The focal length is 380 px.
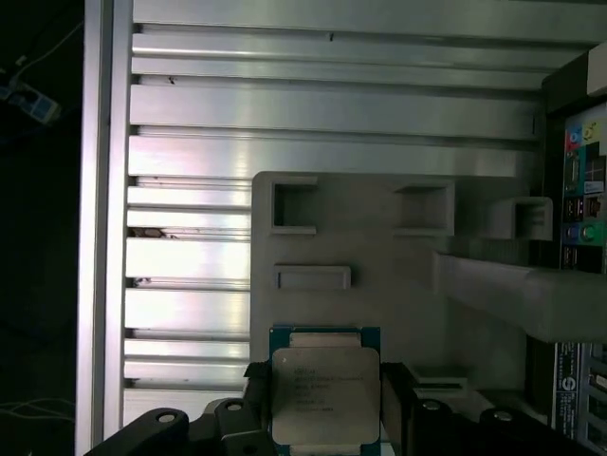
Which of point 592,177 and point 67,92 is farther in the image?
point 67,92

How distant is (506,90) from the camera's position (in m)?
0.297

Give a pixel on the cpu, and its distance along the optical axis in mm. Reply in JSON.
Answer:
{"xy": [325, 389], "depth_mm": 143}

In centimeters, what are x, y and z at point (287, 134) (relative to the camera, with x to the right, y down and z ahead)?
(-1.2, -7.7, 29.4)

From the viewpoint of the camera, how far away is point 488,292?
21.2 cm

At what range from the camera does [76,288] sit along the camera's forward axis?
1.099 metres

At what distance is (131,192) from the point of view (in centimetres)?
29.2

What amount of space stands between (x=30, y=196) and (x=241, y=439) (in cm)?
127.3

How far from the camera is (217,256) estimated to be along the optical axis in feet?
0.961

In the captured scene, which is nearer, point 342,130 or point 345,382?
point 345,382

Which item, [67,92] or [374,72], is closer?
[374,72]

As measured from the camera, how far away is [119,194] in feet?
0.955

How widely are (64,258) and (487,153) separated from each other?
1173 mm

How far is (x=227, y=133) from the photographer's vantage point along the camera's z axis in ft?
0.965

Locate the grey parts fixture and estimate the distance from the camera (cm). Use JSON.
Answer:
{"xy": [379, 266], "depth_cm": 28.9}

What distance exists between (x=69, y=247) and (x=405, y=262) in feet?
3.642

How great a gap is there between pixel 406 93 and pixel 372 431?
247 mm

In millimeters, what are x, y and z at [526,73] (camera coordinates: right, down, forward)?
(179, -127, 296)

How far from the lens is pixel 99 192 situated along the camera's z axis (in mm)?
290
